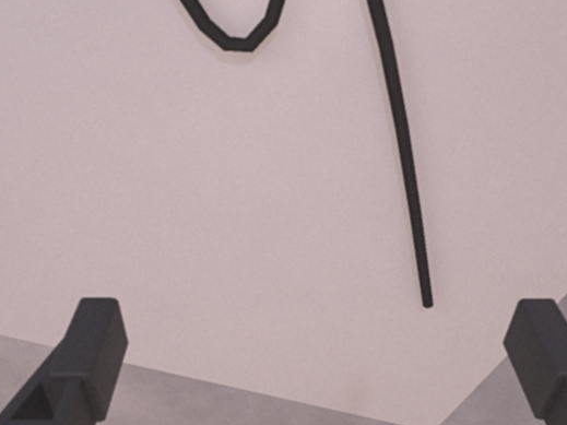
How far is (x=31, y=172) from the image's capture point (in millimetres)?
217

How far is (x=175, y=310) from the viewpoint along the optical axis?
264mm

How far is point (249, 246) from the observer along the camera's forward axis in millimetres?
241

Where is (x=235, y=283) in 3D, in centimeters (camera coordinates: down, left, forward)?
(3.4, 2.3, 25.4)

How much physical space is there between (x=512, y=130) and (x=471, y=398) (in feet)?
0.587

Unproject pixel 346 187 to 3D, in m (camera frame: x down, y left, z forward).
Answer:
(-0.011, -0.027, 0.222)

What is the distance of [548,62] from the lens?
0.628ft

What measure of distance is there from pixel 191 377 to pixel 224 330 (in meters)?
0.043

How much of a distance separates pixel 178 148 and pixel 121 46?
0.142ft

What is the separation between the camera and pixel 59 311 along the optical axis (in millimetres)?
264

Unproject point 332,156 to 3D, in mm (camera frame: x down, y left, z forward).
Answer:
(-23, -20, 214)

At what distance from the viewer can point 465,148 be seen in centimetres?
21.2

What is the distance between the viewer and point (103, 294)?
25.7 centimetres

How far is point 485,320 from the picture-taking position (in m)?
0.271

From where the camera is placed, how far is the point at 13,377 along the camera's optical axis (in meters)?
0.296
